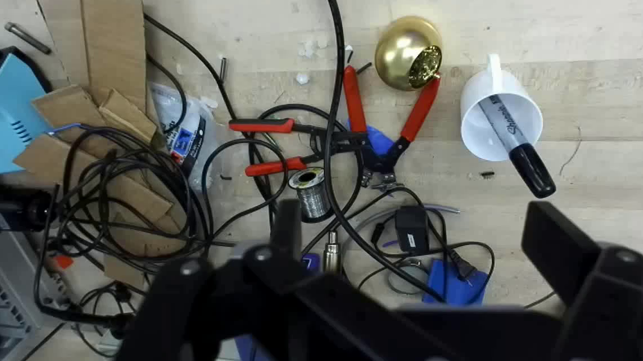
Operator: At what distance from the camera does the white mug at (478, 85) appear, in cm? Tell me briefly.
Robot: Looking through the camera, the white mug at (478, 85) is about 40.9 centimetres away.
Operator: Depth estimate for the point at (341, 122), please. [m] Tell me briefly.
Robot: Along the camera's viewing axis, the point at (341, 122) is 0.507 metres out.
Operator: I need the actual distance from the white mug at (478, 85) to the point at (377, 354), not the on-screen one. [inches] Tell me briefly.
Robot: The distance of the white mug at (478, 85) from the point at (377, 354) is about 15.3 inches.
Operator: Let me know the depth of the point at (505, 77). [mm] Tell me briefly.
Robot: From where the picture was taken, the point at (505, 77) is about 406 millimetres away.
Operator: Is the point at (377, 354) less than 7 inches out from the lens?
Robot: Yes
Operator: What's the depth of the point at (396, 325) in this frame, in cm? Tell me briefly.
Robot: Looking through the camera, the point at (396, 325) is about 8.1 centimetres away.
